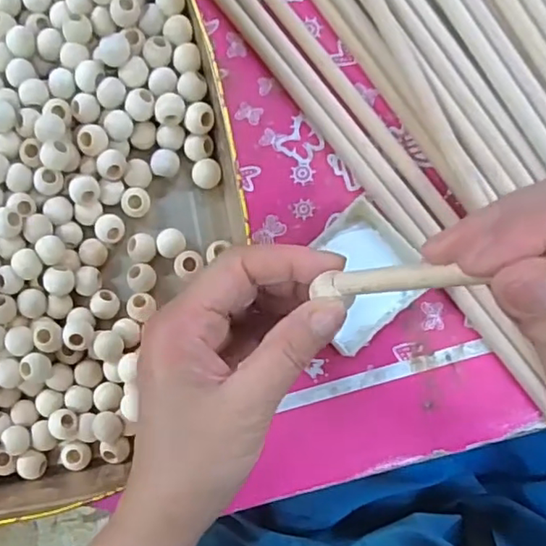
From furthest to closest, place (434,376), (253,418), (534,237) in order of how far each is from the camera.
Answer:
1. (434,376)
2. (253,418)
3. (534,237)

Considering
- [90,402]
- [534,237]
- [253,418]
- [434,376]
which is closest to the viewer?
[534,237]

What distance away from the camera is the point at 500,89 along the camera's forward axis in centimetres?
39.6

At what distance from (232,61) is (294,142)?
72 mm

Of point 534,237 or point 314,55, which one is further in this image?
point 314,55

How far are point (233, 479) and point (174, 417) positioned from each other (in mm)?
37

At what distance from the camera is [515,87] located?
1.293ft

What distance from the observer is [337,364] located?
1.252ft

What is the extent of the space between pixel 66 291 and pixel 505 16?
0.317 m

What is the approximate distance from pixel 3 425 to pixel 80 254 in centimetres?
12.2

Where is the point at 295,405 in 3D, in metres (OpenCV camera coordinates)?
(0.012, 0.088, 0.371)

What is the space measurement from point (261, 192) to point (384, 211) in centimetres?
8.1

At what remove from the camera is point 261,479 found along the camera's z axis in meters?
0.357

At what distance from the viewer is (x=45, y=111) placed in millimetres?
356

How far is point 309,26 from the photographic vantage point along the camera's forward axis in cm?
42.1

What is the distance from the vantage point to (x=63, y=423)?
13.09 inches

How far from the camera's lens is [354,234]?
39.0 cm

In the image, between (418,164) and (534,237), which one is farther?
(418,164)

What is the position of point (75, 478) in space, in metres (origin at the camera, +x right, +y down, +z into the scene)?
(-0.127, 0.132, 0.339)

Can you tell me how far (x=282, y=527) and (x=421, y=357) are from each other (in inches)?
6.16

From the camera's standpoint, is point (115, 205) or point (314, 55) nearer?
point (115, 205)

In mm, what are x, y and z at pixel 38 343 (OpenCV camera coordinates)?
(-148, 45, 336)

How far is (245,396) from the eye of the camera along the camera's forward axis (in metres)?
0.236
